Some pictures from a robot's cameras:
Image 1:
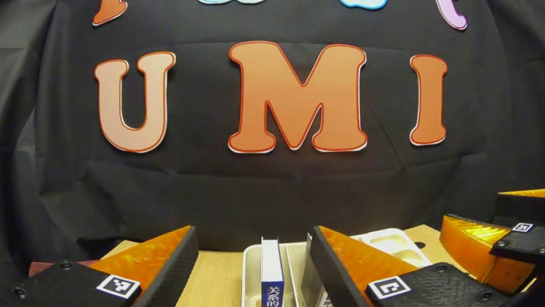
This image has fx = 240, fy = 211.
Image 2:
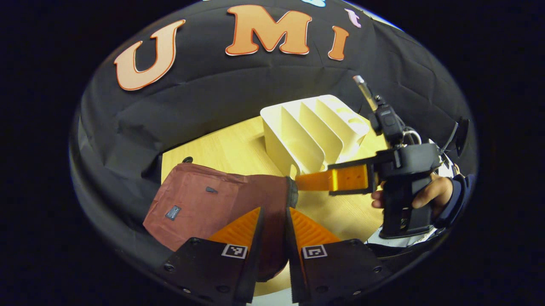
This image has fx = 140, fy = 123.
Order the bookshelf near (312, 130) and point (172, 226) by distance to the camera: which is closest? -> point (172, 226)
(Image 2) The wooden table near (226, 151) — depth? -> 539 millimeters
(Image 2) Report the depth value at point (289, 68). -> 496 millimeters
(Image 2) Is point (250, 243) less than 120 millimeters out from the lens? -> yes
